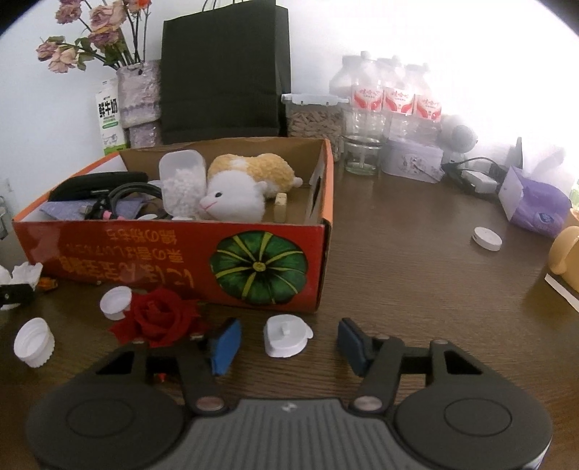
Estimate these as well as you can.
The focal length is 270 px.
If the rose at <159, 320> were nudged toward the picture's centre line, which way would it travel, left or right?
Right.
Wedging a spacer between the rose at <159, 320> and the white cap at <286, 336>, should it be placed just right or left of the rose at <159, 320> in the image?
Right.
